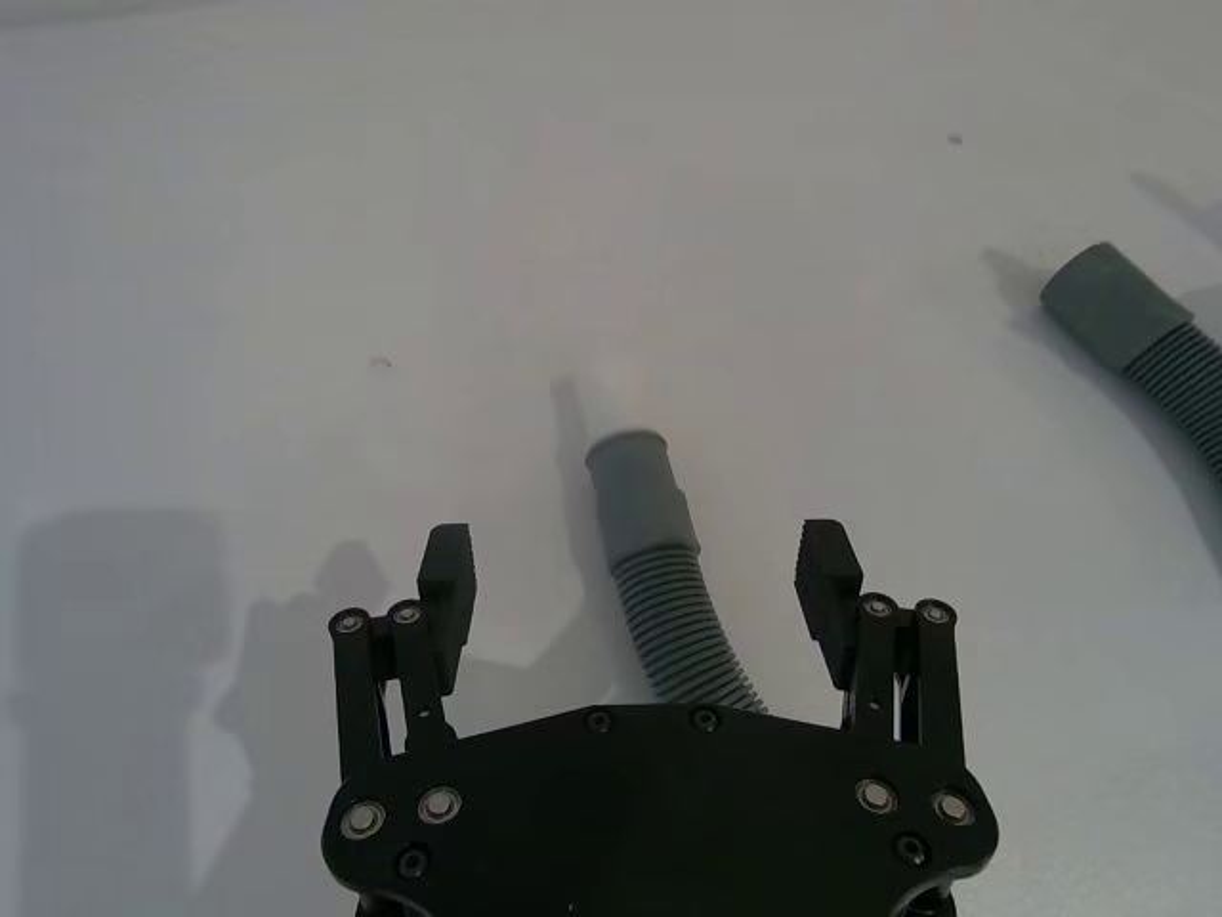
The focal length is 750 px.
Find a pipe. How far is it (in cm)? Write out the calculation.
Position in the image: (673, 608)
Edges: (619, 598), (700, 568)
Apparent size = √((700 − 619)² + (598 − 568)²) = 86 px
Actual size ≈ 2.2 cm
Depth = focal length × actual size / apparent size = 750 × 2.2 / 86 = 19.2 cm
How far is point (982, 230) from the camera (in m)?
0.277
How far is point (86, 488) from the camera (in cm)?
20.4
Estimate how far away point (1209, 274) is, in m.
0.277
